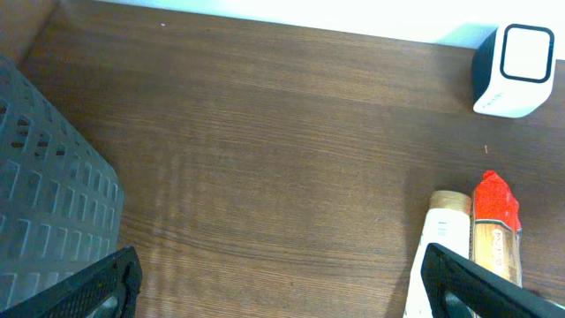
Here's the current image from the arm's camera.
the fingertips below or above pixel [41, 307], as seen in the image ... above
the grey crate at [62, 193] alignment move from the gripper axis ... 20.6 cm to the left / 7.2 cm down
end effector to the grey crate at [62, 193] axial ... 15.3 cm
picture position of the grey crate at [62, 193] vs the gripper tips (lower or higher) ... higher
